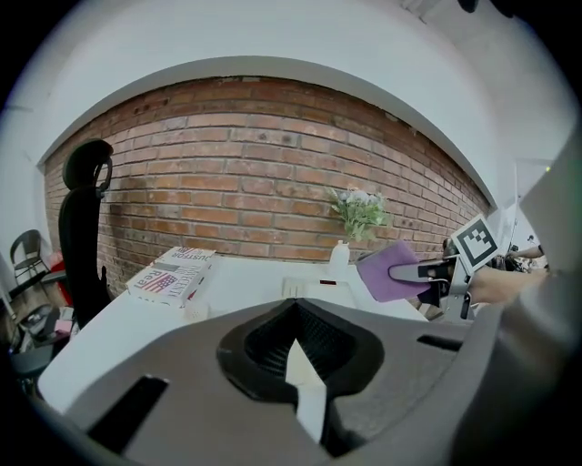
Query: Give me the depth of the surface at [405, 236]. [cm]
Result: The camera is 59.4 cm from the surface at [405, 236].
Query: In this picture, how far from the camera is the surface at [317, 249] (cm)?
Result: 54.4 cm or so.
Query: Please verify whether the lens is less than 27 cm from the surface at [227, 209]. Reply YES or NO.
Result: NO
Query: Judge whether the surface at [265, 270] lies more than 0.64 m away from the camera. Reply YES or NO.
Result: NO
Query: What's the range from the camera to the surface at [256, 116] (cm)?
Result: The depth is 39.3 cm.
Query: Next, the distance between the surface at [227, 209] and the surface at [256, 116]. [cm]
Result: 35.1 cm
